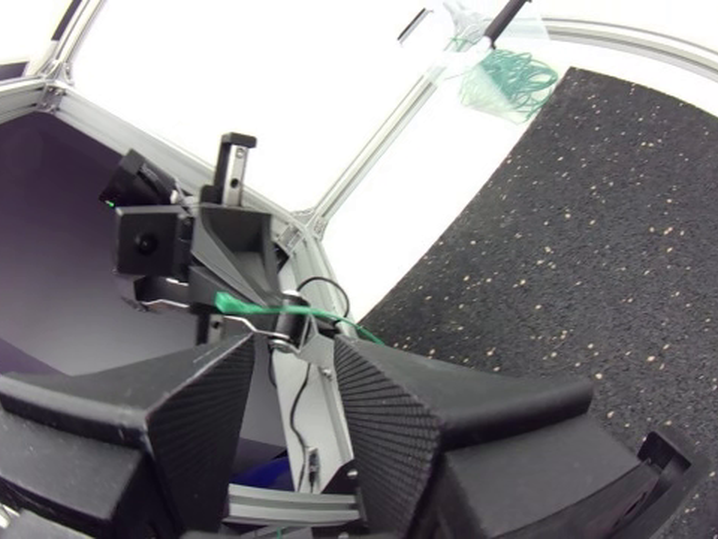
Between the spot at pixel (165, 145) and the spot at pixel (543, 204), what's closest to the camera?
the spot at pixel (543, 204)
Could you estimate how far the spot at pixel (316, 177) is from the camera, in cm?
81.2cm
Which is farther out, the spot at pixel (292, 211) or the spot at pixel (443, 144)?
the spot at pixel (292, 211)
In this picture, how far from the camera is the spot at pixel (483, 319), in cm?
39.6cm
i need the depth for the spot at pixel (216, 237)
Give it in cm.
17.5cm
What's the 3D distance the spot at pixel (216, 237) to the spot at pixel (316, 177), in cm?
67.1cm
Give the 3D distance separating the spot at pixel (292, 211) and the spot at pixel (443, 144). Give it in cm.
41.3cm
